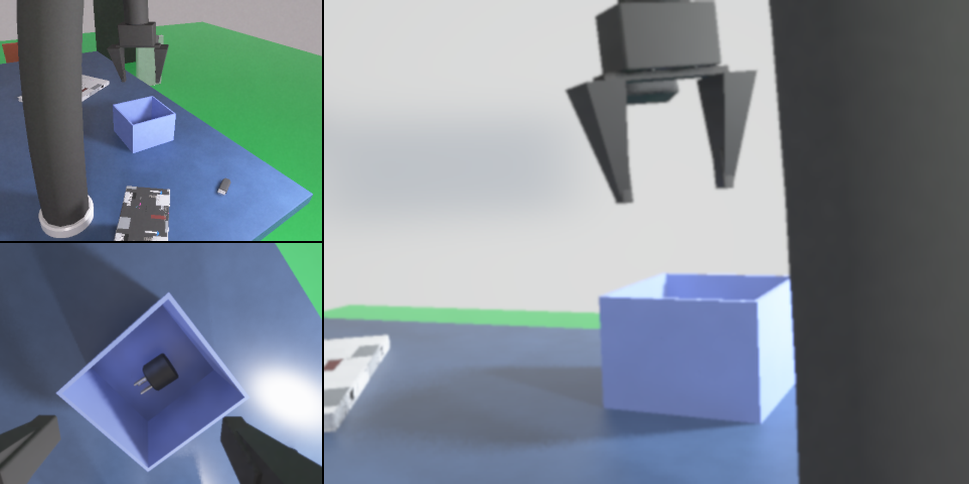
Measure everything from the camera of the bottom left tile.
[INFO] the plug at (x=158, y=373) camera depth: 188 millimetres
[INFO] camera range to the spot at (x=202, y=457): 272 millimetres
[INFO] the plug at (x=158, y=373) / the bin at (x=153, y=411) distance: 75 millimetres
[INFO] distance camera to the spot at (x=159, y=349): 217 millimetres
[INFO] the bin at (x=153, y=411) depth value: 240 millimetres
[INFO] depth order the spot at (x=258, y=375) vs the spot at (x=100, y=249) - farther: The spot at (x=258, y=375)
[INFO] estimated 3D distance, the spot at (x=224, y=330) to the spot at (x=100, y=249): 162 millimetres
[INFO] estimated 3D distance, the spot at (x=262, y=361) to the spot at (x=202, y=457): 161 millimetres
